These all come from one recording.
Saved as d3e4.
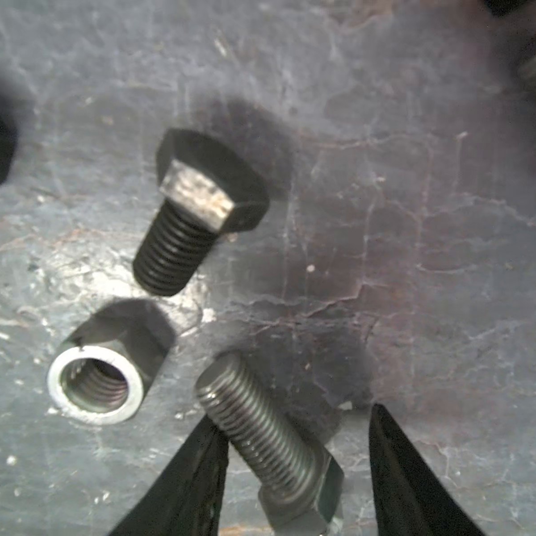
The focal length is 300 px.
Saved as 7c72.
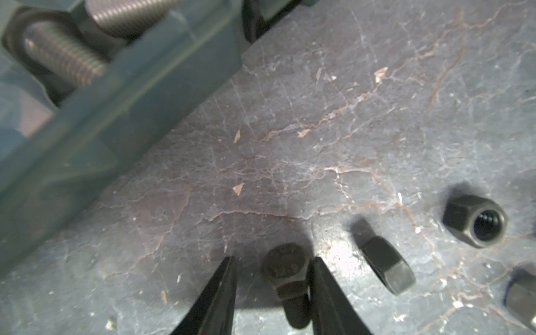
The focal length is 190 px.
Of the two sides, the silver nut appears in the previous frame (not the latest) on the left.
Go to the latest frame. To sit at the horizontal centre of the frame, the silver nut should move left.
